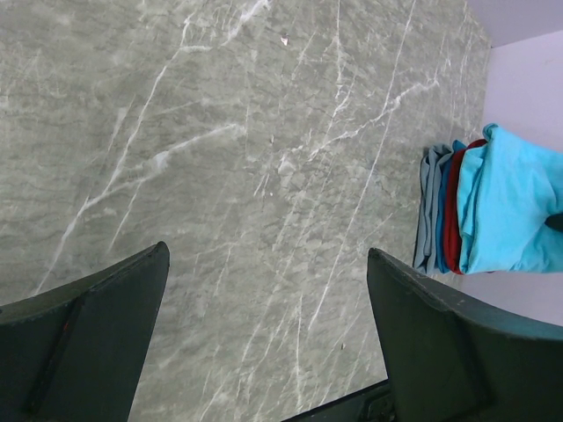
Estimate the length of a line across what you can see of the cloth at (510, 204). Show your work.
True size ≈ 21.2 cm
Endpoints: (510, 133), (510, 270)
Size in pixels = 270 − 133 = 137 px
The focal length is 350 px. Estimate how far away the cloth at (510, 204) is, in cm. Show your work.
Distance from the camera = focal length × true size / size in pixels = 350 × 21.2 / 137 = 54.2 cm
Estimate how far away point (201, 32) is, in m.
0.291
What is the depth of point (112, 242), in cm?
25.5
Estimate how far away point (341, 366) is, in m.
0.466
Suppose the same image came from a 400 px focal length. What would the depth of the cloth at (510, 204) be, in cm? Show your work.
Distance from the camera = focal length × true size / size in pixels = 400 × 21.2 / 137 = 61.9 cm
